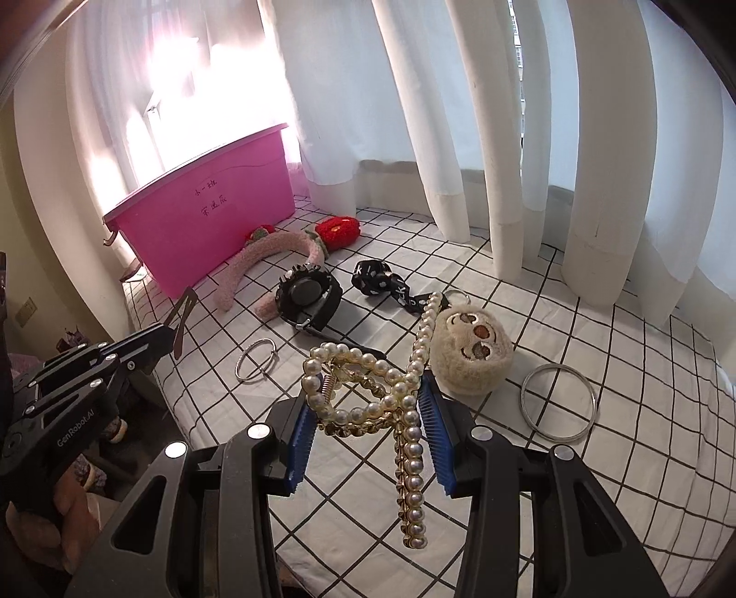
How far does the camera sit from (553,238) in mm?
317

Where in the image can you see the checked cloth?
[643,414]

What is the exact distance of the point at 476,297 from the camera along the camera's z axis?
0.919 ft

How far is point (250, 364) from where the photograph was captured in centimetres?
26.5

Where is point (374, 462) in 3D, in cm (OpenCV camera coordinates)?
(0.3, 10.5, 18.1)

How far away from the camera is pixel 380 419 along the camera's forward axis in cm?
9.6

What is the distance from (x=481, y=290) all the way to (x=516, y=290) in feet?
0.13

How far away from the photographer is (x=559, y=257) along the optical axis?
308 millimetres

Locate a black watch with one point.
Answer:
[308,294]

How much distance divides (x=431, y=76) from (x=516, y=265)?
9.03 inches

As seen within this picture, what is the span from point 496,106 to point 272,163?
15.16 inches

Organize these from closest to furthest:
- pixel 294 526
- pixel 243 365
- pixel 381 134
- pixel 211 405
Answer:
pixel 294 526 → pixel 211 405 → pixel 243 365 → pixel 381 134

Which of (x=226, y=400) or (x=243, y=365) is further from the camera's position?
(x=243, y=365)

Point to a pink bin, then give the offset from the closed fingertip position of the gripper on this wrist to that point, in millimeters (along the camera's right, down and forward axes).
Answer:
(207, 221), offset (-254, -181, 243)

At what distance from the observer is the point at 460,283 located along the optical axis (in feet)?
0.98

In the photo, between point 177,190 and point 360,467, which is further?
point 177,190

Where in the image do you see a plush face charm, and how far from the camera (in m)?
[471, 351], 0.189 m

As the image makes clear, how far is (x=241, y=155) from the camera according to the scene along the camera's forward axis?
36.8 cm

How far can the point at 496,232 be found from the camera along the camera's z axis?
26.1cm

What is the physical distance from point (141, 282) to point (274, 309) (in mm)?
446

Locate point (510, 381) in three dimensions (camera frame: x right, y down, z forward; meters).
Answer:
(0.115, 0.055, 0.206)
